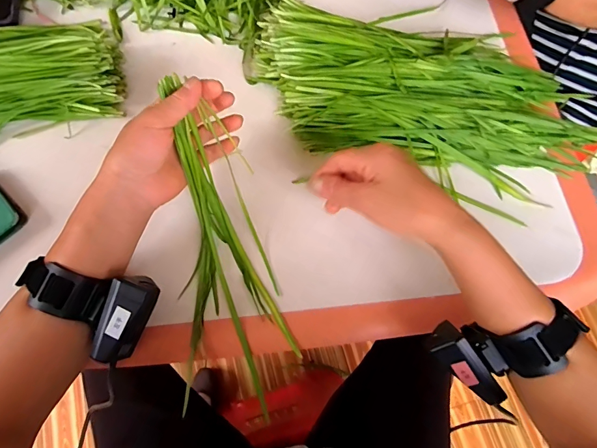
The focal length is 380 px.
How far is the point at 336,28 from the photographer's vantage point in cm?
42.7

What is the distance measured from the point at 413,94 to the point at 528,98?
0.14 meters

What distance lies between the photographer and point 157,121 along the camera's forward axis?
0.31m

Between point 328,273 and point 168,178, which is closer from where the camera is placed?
point 168,178

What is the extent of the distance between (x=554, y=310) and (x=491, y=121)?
0.741 ft

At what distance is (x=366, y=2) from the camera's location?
50.7cm

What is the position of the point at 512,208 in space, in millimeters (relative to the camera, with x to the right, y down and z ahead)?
(222, -15, 399)

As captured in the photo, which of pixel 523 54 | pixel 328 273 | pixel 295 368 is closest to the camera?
pixel 328 273

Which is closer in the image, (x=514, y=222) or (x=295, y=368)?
(x=514, y=222)

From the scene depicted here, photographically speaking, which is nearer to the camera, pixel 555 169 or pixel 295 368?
pixel 555 169

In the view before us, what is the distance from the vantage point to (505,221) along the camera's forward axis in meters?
0.40

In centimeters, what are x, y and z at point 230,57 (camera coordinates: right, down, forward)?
(-8.1, -19.7, 45.0)

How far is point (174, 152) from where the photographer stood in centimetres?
33.1

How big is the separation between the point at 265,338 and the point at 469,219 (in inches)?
7.78

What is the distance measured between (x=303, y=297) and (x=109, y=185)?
0.20 metres

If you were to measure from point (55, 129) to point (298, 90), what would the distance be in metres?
0.27

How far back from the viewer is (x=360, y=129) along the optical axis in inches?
15.87

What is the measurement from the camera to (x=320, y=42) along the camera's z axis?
1.368 ft

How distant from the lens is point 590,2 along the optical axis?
427mm

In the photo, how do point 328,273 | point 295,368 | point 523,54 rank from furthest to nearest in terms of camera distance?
point 295,368
point 523,54
point 328,273

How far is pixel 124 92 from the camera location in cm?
41.4

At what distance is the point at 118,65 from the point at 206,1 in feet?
0.43

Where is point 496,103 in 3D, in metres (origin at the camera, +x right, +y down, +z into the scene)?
(0.215, -0.130, 0.419)
